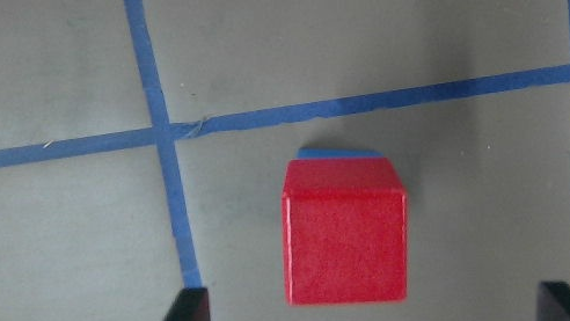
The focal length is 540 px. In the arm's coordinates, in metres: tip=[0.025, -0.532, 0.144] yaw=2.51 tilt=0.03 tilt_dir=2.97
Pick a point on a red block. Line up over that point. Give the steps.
Red block: at (344, 228)
Where the gripper would land: (358, 238)
Gap right in the picture ≈ -0.005 m
Gap up in the picture ≈ 0.004 m
Picture right, in the arm's axes = (cos(yaw), sin(yaw)) = (cos(2.51), sin(2.51)) = (-0.807, 0.590)
Picture up, in the arm's axes = (-sin(yaw), cos(yaw)) = (-0.590, -0.807)
Move = gap right × picture right + gap up × picture up = -0.005 × (-0.807, 0.590) + 0.004 × (-0.590, -0.807) = (0.002, -0.006) m
Target = tip + move = (0.025, -0.532) + (0.002, -0.006) = (0.027, -0.538) m
Distance to move = √(0.002² + (-0.006)²) = 0.006 m
Already lined up (within 0.02 m)? 0.006 < 0.02, so yes
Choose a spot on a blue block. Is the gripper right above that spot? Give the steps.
Blue block: at (340, 154)
Where the gripper would land: (358, 238)
Gap right in the picture ≈ -0.003 m
Gap up in the picture ≈ 0.015 m
Picture right, in the arm's axes = (cos(yaw), sin(yaw)) = (cos(2.51), sin(2.51)) = (-0.807, 0.590)
Picture up, in the arm's axes = (-sin(yaw), cos(yaw)) = (-0.590, -0.807)
Move = gap right × picture right + gap up × picture up = -0.003 × (-0.807, 0.590) + 0.015 × (-0.590, -0.807) = (-0.006, -0.014) m
Target = tip + move = (0.025, -0.532) + (-0.006, -0.014) = (0.019, -0.546) m
Distance to move = √((-0.006)² + (-0.014)²) = 0.015 m
Lined up (within 0.02 m)? 0.015 < 0.02, so yes
